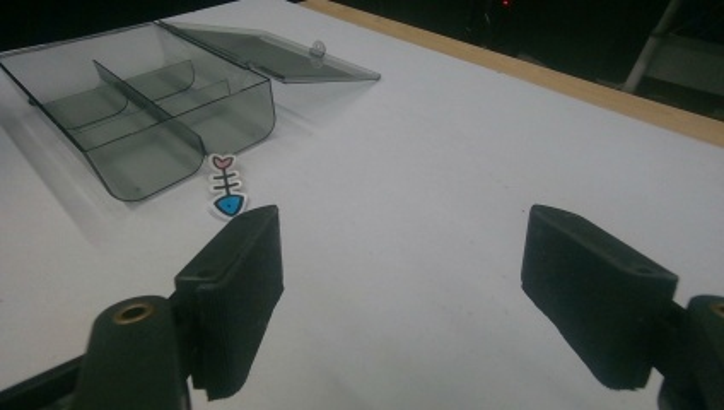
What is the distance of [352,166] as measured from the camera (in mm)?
266

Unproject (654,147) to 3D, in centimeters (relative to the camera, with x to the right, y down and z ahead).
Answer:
(23.3, -4.5, 29.3)

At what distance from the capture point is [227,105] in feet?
0.811

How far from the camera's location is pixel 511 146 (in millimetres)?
289

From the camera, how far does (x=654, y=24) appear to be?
1.398 m

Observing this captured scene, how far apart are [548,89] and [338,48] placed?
23.5 cm

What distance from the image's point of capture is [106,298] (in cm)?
18.3

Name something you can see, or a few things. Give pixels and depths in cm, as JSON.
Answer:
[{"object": "fish", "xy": [227, 185], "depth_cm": 24.5}]

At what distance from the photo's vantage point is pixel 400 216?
230 millimetres

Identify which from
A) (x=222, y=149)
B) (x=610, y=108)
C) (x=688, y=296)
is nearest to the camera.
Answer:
(x=688, y=296)

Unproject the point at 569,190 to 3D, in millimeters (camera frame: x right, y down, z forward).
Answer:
(141, -10, 250)

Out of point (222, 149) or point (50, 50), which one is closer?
point (222, 149)

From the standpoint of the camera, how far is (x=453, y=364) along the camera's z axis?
0.162 meters

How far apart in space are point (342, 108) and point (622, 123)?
24.3 centimetres

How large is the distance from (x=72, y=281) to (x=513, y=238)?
0.791 ft

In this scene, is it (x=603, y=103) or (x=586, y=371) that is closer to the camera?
(x=586, y=371)

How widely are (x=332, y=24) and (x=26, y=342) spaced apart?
0.463 meters

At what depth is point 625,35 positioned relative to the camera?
1490mm
